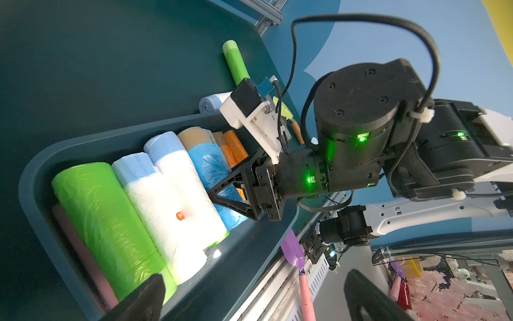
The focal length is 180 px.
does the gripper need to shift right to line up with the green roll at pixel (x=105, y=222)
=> no
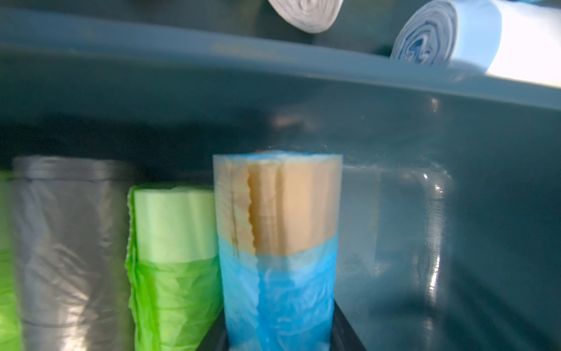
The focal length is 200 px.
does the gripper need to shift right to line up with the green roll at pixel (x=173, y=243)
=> no
